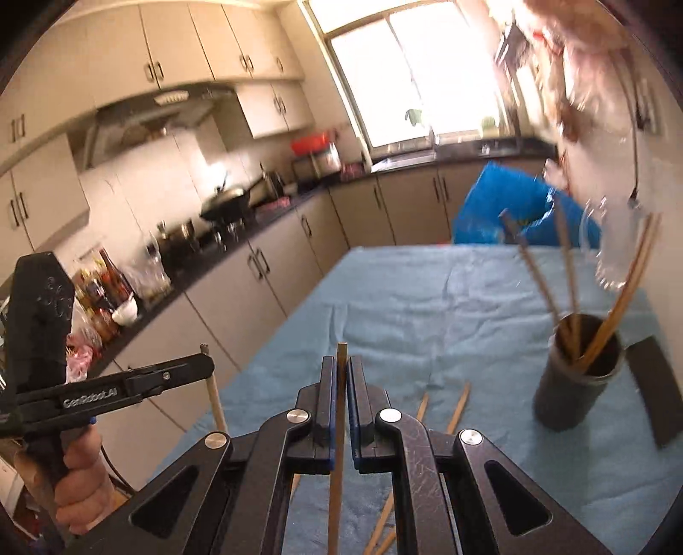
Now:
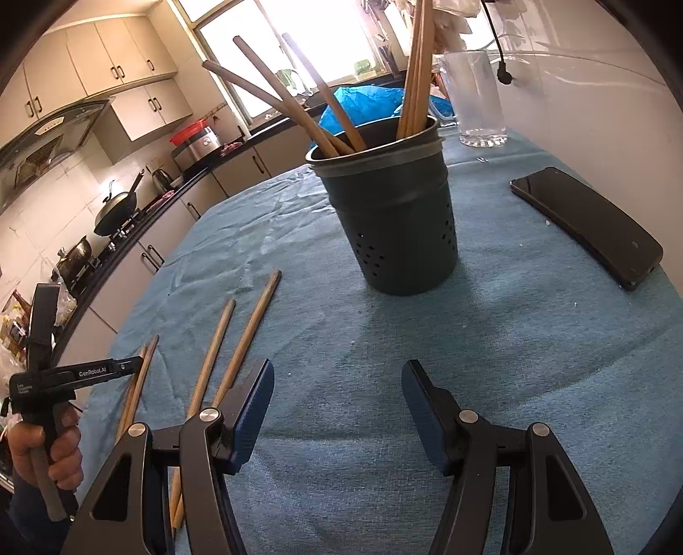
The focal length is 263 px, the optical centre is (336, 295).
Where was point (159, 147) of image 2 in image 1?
[275, 147]
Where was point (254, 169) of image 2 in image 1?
[372, 202]
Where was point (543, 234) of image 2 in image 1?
[630, 398]
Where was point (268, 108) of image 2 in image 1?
[392, 142]
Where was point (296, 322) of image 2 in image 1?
[487, 433]
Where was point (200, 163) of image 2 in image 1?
[319, 180]
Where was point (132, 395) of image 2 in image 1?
hidden
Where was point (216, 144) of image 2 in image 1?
[337, 164]
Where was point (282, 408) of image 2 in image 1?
hidden
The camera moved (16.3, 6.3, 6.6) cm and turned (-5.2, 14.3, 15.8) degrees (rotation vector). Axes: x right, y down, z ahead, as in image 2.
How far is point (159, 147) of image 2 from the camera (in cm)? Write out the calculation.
In image 1: (275, 147)
Lens distortion: too large to triangulate
Estimated depth ~ 150.9 cm
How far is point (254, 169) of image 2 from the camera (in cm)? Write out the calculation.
In image 1: (372, 202)
Lens distortion: too large to triangulate
Estimated depth ~ 141.9 cm
